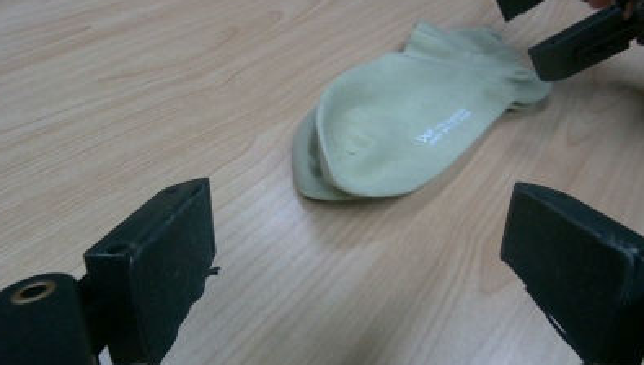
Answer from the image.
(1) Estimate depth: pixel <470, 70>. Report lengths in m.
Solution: Somewhere near 0.23 m.
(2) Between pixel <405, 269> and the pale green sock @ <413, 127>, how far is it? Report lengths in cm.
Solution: I get 8 cm.
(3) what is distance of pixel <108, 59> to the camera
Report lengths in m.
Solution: It's 0.22 m away.
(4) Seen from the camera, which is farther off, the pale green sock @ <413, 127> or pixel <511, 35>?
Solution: Probably pixel <511, 35>.
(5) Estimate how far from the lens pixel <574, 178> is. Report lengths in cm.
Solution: Looks like 19 cm.
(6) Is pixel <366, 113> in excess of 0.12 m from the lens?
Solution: Yes
